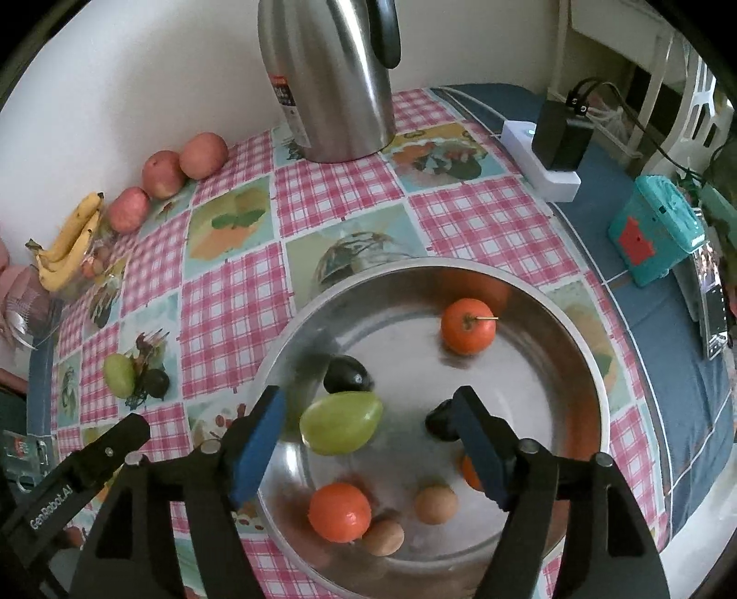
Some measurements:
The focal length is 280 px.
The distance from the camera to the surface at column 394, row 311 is 19.5 centimeters.
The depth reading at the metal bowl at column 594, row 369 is 13.3 centimeters.
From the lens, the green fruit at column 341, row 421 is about 14.8 centimeters away.
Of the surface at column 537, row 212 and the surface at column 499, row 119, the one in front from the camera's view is the surface at column 537, row 212.
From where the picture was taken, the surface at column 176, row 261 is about 26.2 centimeters away.
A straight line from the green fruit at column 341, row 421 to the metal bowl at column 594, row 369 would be 15.9 centimeters long.
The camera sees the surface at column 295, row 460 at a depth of 16.8 centimeters.
